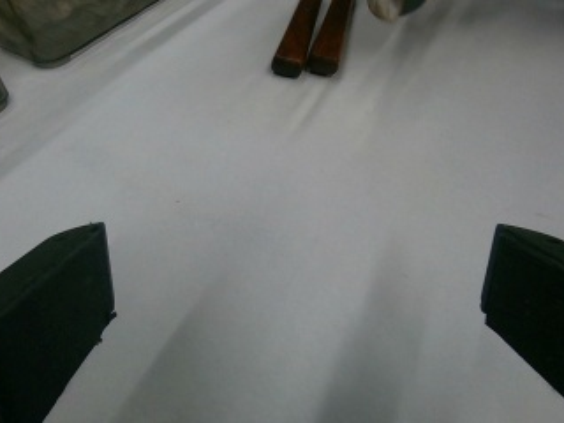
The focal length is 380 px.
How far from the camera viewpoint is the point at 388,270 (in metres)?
0.144

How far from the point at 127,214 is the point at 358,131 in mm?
113

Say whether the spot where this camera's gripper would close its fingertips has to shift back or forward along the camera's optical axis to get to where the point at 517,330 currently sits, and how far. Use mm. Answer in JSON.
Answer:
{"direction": "back", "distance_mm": 37}

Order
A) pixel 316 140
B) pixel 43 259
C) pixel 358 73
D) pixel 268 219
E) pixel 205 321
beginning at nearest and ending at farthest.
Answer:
pixel 43 259 → pixel 205 321 → pixel 268 219 → pixel 316 140 → pixel 358 73

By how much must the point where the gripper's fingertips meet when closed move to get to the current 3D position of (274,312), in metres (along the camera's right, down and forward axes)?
(-0.006, 0.027, 0.015)

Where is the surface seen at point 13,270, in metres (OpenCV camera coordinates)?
(-0.047, 0.010, 0.064)

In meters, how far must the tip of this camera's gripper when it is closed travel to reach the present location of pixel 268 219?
0.038

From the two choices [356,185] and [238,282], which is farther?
[356,185]

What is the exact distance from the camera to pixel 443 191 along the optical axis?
17.3 centimetres

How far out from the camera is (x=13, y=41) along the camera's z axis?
7.08 inches

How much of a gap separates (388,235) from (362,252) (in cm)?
1.5

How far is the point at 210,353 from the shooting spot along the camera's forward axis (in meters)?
0.118

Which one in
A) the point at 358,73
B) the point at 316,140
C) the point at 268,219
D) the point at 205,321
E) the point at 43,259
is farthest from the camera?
the point at 358,73

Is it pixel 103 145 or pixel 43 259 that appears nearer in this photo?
pixel 43 259

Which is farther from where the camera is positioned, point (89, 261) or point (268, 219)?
point (268, 219)

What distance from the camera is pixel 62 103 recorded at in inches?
6.88

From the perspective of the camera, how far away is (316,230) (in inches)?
5.94

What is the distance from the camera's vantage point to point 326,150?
178 mm

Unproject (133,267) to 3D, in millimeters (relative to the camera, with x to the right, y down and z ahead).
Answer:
(-52, 19, 131)

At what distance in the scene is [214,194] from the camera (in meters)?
0.154

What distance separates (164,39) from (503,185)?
192 mm

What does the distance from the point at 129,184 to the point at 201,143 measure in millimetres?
37

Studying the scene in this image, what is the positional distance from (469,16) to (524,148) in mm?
135

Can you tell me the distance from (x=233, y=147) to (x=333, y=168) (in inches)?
1.81

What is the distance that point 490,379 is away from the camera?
0.126m

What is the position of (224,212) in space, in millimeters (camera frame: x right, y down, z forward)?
(-23, 0, 150)

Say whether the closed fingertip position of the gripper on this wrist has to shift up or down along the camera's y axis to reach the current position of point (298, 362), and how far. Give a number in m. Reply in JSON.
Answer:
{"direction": "down", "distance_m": 0.040}
